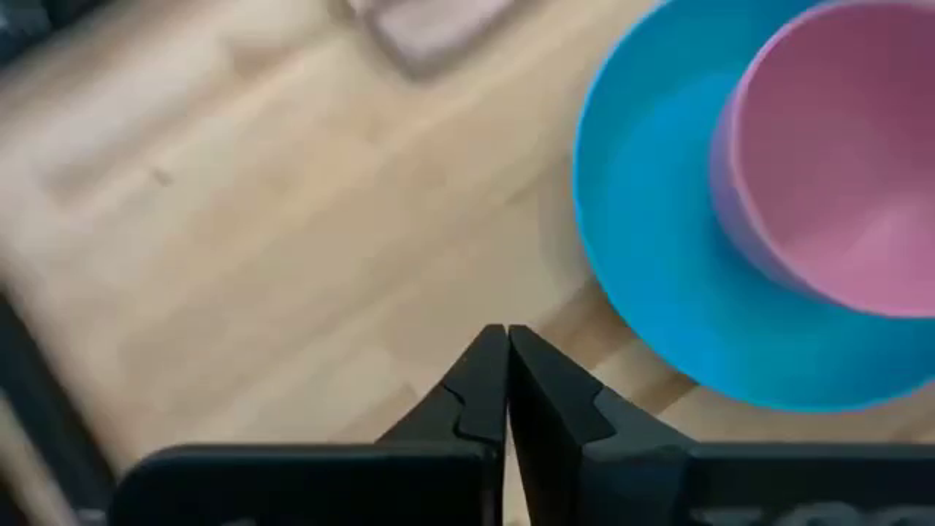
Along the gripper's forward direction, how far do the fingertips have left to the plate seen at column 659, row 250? About 17.8 centimeters along the axis.
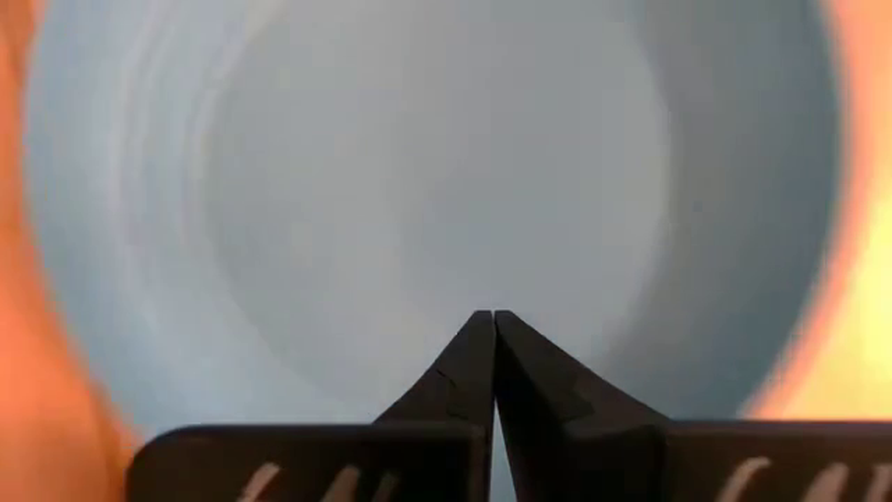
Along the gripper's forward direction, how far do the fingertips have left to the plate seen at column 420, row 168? About 7.7 centimeters along the axis.
